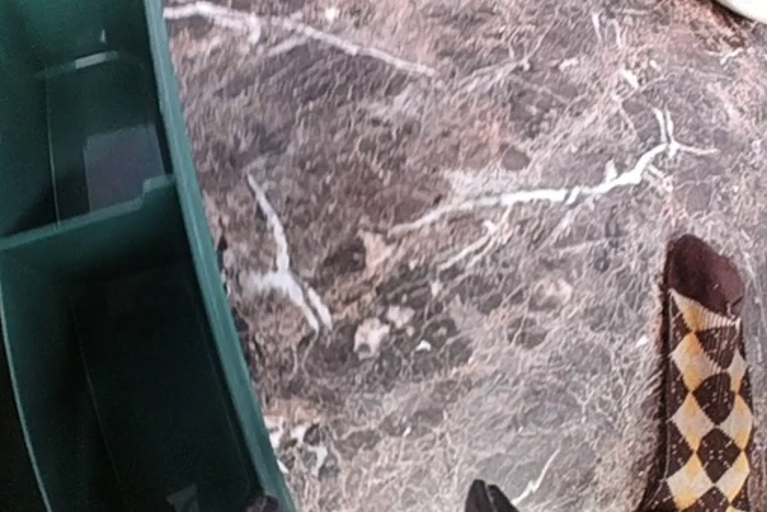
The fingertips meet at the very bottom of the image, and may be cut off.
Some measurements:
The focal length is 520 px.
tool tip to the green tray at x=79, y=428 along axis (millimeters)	51
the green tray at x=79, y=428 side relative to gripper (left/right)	left
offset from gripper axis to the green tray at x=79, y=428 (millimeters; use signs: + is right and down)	-100, 37
